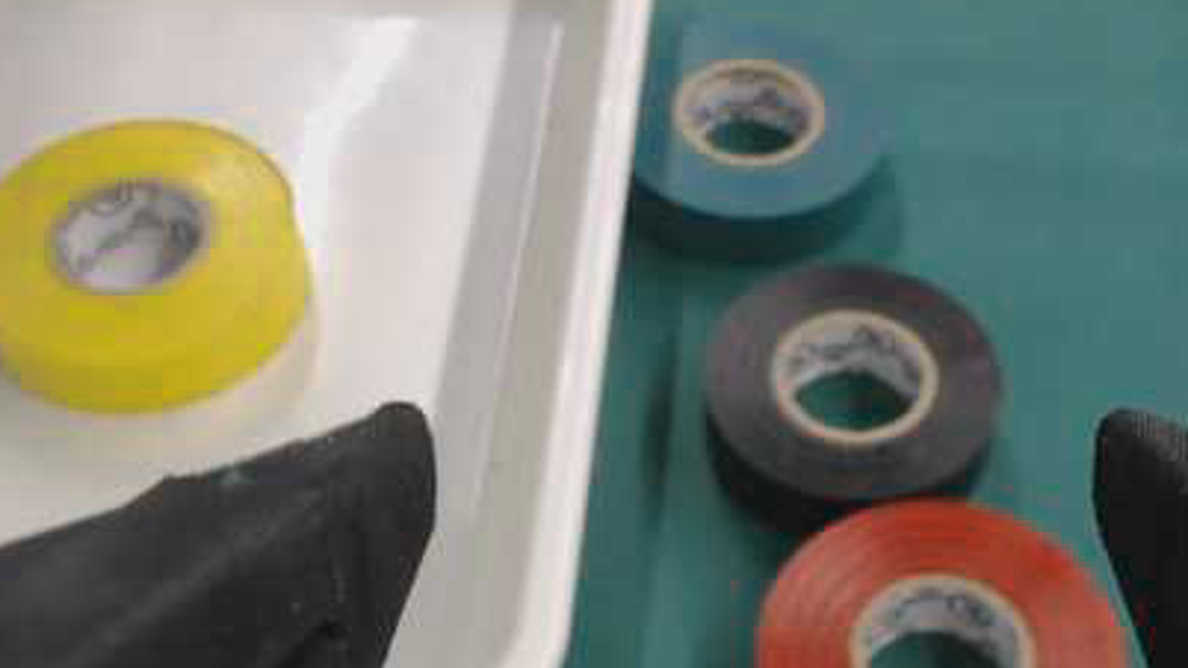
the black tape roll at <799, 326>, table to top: 1.9 cm.
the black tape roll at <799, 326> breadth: 6.5 cm.
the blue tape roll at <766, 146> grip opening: 5.5 cm.
